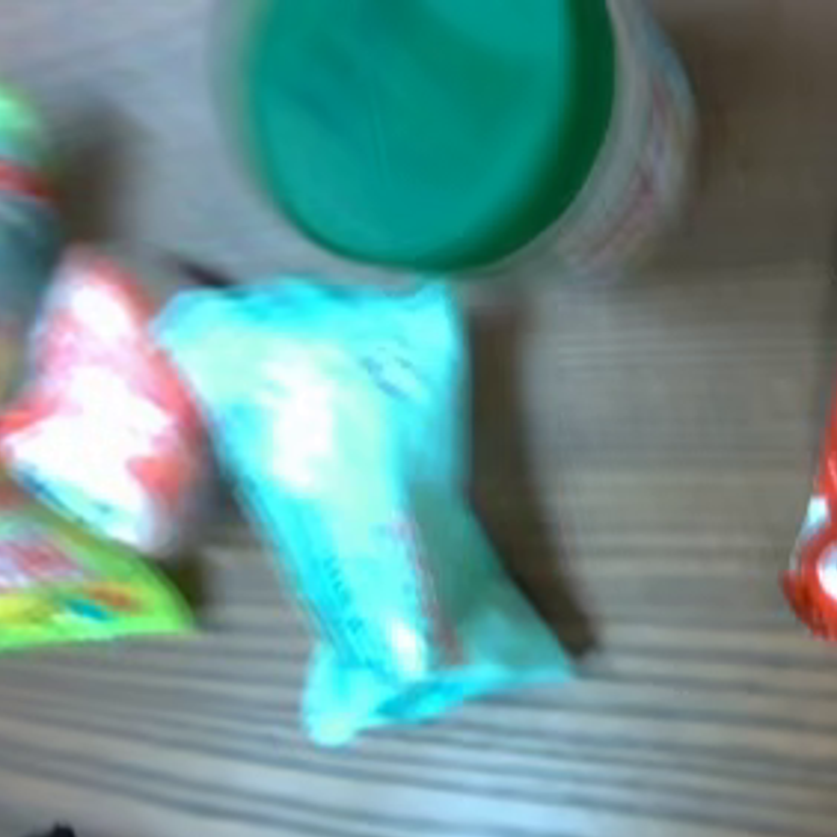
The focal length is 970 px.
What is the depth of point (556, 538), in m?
0.255
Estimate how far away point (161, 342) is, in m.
0.256
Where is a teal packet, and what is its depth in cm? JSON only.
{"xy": [325, 369], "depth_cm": 22.7}
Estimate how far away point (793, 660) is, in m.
0.238
